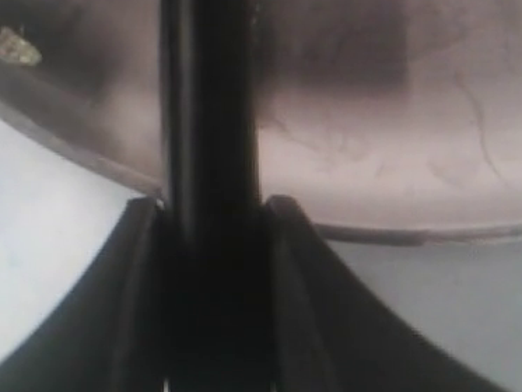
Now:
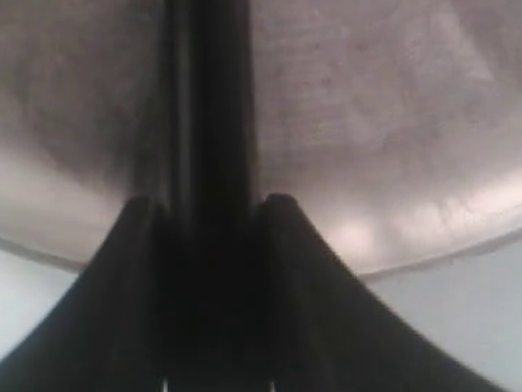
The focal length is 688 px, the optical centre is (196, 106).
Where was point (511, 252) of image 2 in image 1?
out of view
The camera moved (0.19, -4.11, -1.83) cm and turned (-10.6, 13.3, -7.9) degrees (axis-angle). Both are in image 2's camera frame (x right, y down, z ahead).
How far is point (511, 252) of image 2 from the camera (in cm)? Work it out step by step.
Same point in image 1: out of view, so can't triangulate
Depth by eye ~ 16.2 cm
